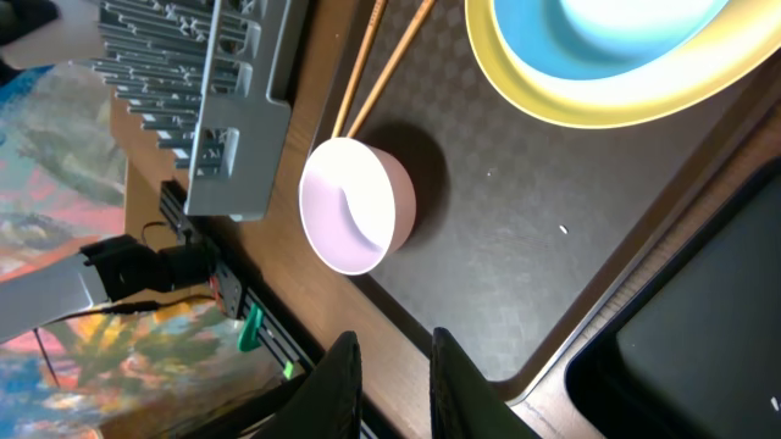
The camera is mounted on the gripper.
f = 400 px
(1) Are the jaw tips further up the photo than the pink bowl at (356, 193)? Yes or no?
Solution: No
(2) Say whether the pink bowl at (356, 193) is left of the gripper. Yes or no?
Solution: Yes
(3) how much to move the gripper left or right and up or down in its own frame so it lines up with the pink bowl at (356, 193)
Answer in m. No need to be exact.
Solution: Left 0.03 metres, then down 0.07 metres
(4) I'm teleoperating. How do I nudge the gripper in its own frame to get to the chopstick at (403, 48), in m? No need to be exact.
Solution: Right 0.01 metres, then up 0.06 metres, then forward 0.30 metres
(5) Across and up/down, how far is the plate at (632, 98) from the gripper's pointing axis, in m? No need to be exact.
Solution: Right 0.14 metres, then up 0.04 metres
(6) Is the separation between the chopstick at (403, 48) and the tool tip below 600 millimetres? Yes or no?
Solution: Yes
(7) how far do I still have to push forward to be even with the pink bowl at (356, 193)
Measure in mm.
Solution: 296 millimetres
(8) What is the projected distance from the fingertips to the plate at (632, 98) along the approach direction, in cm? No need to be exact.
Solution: 17 centimetres
